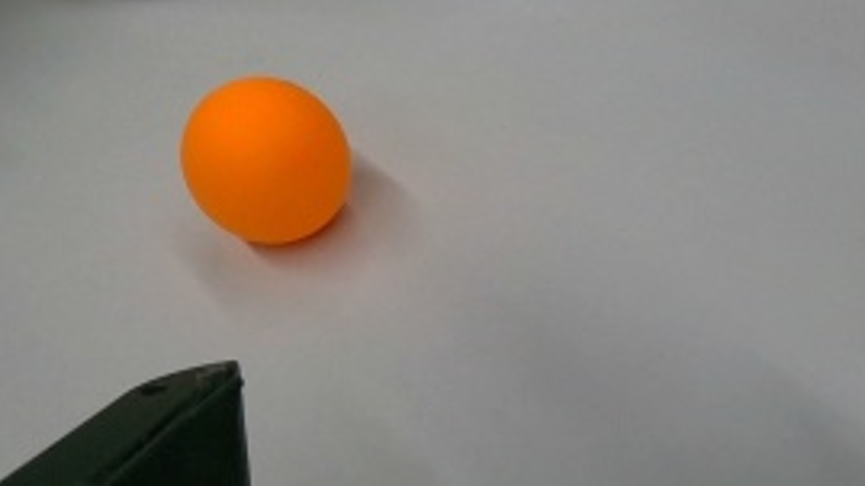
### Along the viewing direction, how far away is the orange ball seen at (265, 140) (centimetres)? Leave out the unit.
15.8

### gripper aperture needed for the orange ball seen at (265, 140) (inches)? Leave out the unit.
1.5

